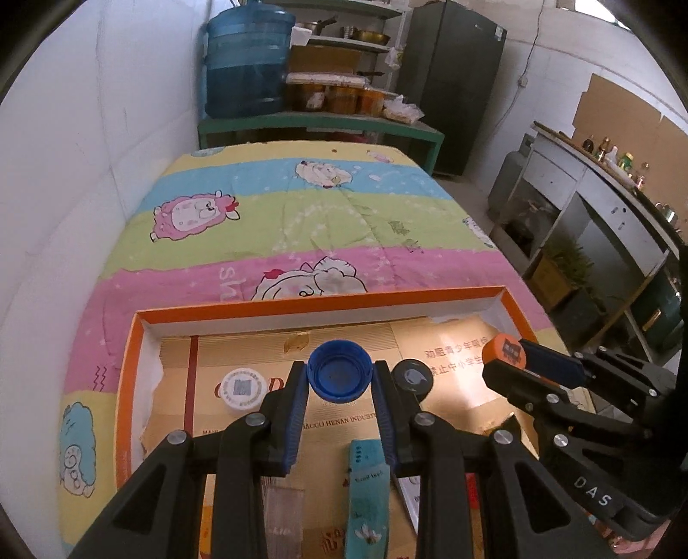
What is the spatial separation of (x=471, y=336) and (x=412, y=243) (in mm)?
126

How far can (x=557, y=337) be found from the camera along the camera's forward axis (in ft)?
0.737

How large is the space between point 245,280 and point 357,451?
0.521ft

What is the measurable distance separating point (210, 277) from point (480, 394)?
240 mm

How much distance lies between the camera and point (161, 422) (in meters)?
0.124

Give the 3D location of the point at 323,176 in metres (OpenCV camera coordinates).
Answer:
(-0.026, -0.186, 0.366)

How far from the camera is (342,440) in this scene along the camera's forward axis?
0.139m

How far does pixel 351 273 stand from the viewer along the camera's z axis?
9.09 inches

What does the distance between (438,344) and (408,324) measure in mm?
29

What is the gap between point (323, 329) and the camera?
19.0cm

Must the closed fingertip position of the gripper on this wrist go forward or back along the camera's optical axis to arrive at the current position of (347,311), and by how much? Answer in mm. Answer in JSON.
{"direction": "forward", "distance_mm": 55}

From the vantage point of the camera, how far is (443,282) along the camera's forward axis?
0.809 feet

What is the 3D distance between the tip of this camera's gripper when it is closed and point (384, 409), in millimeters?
44

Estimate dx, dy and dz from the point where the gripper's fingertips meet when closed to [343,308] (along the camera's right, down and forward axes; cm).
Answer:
(0.2, -2.9, 5.1)

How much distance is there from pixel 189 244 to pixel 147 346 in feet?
0.420

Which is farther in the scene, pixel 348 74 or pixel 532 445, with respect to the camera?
pixel 348 74

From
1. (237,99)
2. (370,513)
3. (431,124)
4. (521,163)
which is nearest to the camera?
(370,513)

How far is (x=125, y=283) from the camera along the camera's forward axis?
0.626 ft

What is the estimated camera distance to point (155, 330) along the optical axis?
154mm

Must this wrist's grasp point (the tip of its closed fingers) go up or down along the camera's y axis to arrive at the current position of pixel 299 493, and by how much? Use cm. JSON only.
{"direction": "down", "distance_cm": 5.9}

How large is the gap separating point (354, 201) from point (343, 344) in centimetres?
24.9

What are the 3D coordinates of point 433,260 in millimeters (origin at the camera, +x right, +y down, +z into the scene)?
(99, -42, 268)

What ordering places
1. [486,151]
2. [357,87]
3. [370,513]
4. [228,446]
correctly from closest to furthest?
[228,446], [370,513], [357,87], [486,151]

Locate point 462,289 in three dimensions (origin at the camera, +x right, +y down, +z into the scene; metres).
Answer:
(0.098, -0.009, 0.197)

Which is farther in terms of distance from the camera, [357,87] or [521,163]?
[521,163]

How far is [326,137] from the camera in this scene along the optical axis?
3.994ft

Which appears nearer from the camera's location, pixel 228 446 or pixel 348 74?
pixel 228 446
